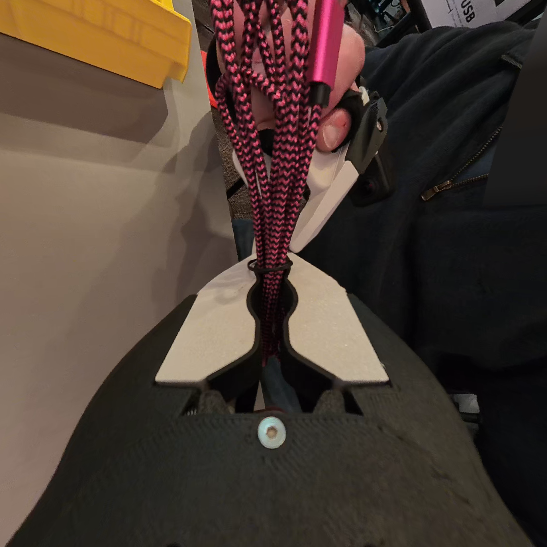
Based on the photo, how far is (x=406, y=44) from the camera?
312mm

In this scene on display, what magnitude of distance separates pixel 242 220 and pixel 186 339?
386 millimetres

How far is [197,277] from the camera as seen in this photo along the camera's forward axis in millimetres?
291

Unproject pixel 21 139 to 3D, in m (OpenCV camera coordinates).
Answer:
(-0.234, -0.124, 0.213)

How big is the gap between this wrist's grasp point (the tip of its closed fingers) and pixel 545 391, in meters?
0.286

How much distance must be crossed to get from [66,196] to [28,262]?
72 mm

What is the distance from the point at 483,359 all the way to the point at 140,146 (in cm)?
45.6

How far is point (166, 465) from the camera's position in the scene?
44 millimetres

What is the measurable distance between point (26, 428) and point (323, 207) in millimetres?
280

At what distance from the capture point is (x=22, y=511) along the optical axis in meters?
0.173

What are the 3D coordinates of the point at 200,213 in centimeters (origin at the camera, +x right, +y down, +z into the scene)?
(-9.9, -8.1, 31.1)

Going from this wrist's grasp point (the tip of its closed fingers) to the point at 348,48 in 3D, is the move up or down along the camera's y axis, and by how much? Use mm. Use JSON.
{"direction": "up", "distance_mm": 109}

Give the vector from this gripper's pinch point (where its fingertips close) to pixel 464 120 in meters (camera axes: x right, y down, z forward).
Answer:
(0.214, -0.161, 0.114)

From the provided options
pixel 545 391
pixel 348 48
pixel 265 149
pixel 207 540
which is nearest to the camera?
pixel 207 540

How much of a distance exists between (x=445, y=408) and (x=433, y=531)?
0.088 ft

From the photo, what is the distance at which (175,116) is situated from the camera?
31.6 centimetres

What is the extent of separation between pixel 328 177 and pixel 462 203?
222mm

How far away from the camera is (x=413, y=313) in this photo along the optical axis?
29.0cm

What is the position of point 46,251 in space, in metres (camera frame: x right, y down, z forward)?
(-0.206, -0.020, 0.209)

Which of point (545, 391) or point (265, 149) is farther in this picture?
point (545, 391)

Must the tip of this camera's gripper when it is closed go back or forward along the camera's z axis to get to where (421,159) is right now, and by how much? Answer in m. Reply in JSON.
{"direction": "forward", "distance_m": 0.136}

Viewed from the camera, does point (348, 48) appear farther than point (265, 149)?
No

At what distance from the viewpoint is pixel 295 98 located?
0.240ft

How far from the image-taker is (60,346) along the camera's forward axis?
0.203 meters

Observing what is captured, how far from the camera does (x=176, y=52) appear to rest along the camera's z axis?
0.262 m

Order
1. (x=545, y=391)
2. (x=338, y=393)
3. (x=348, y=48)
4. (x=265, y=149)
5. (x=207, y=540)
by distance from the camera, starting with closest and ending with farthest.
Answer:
1. (x=207, y=540)
2. (x=338, y=393)
3. (x=348, y=48)
4. (x=265, y=149)
5. (x=545, y=391)
